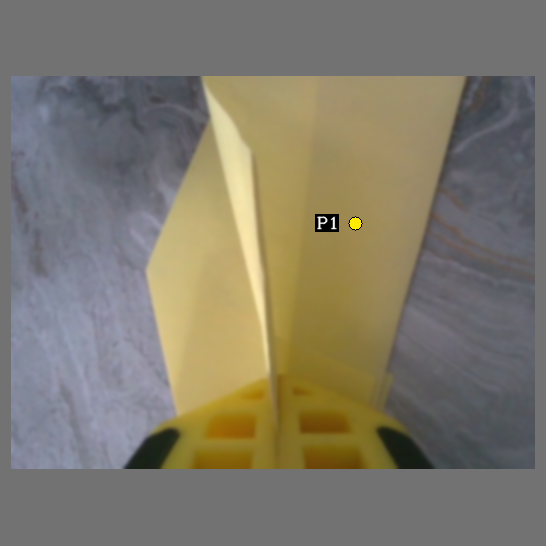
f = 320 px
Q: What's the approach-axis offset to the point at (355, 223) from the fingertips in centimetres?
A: 2.7
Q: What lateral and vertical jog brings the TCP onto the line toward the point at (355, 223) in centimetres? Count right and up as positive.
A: [+2.4, +4.3]
